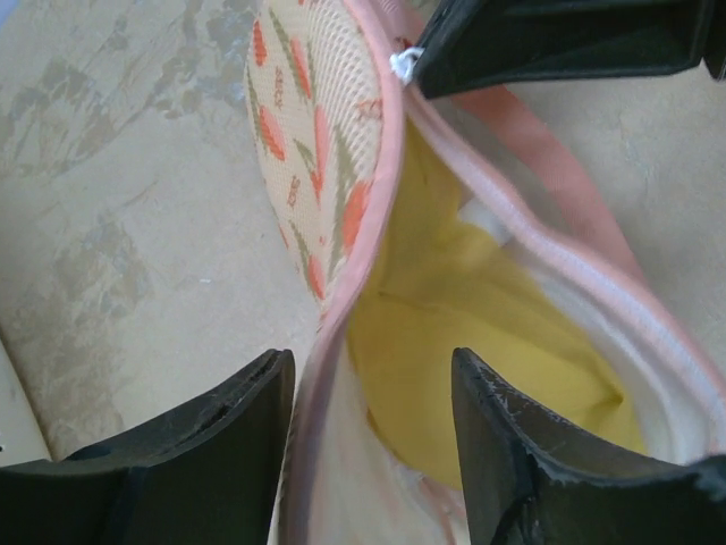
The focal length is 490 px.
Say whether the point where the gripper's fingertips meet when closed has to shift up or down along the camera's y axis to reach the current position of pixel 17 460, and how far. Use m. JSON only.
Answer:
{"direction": "down", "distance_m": 0.103}

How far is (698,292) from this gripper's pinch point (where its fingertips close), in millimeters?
200

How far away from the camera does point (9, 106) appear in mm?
438

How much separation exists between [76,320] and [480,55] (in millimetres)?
365

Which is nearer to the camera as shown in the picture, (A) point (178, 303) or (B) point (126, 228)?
(A) point (178, 303)

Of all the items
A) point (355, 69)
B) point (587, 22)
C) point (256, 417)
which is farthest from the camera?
point (355, 69)

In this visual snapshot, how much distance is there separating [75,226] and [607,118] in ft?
1.28

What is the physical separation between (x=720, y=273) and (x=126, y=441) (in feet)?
0.91

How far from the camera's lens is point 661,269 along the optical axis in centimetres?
25.2

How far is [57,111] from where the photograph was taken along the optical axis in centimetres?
41.8

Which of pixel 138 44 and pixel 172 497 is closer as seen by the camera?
pixel 172 497

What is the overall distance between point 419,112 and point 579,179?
5.77 inches

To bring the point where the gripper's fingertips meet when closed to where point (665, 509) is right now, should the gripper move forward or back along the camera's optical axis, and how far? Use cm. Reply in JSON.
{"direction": "back", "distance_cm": 11.1}

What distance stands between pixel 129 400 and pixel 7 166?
235 mm

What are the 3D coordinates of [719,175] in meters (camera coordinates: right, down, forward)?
(0.190, -0.052, 0.247)

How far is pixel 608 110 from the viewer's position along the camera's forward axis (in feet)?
0.89

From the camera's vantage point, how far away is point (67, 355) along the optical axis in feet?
1.26

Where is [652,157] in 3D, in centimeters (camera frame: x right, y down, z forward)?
(16.1, -6.4, 25.9)

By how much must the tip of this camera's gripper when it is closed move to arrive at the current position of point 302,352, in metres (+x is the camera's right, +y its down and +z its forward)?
(-0.042, 0.026, 0.172)

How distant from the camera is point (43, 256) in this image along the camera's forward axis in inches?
15.94

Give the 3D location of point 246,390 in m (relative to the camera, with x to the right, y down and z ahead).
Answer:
(-0.025, 0.026, 0.108)

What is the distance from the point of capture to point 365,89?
159 millimetres

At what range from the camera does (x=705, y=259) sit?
0.24m

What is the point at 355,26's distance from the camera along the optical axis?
6.39 inches

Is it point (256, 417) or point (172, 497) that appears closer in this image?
point (172, 497)

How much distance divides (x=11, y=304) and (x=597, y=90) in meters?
0.46

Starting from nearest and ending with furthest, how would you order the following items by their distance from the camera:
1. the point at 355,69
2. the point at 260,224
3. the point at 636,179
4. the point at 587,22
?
the point at 587,22 → the point at 355,69 → the point at 636,179 → the point at 260,224
